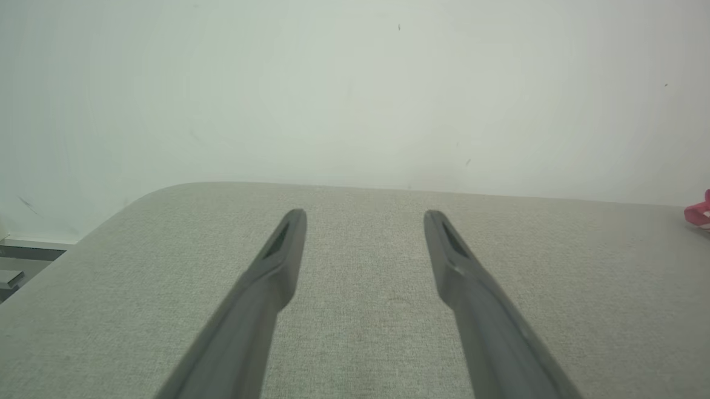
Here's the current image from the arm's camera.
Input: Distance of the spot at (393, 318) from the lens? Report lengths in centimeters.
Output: 24.0
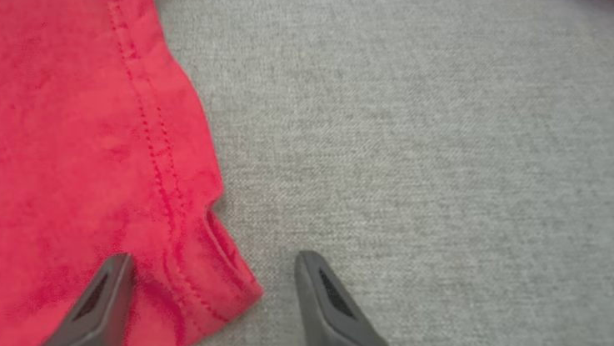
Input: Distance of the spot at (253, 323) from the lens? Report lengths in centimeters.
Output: 9.3
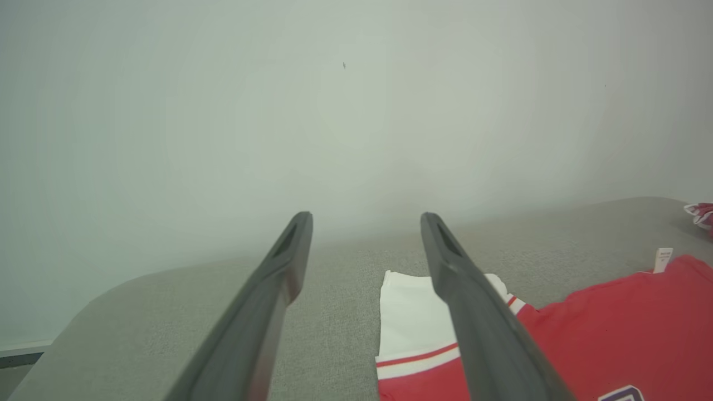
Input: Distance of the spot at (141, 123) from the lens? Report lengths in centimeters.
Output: 42.4
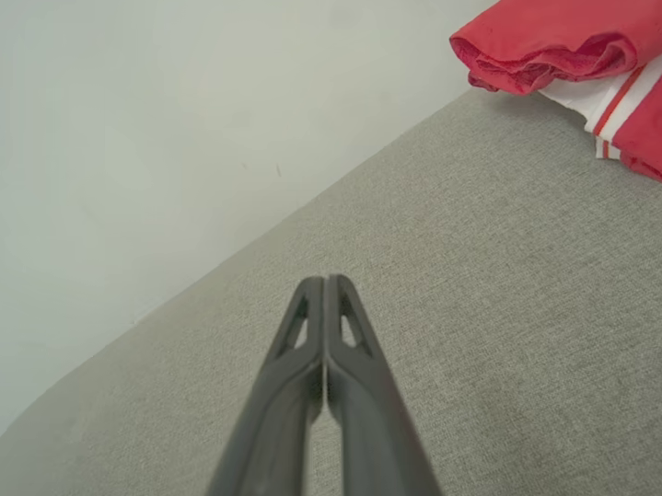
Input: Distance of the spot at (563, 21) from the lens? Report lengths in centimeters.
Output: 26.4
